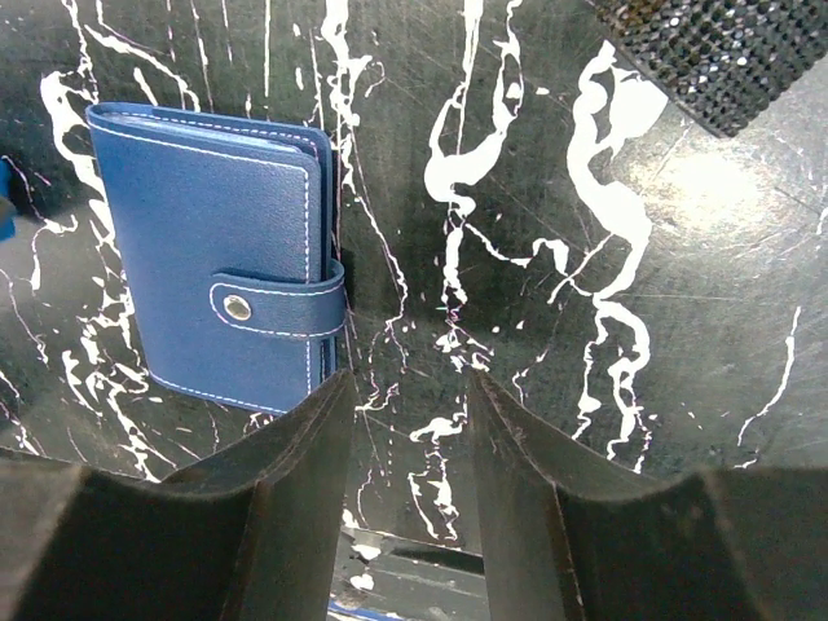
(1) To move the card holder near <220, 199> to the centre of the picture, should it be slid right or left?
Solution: right
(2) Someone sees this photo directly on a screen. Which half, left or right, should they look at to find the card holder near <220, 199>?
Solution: left
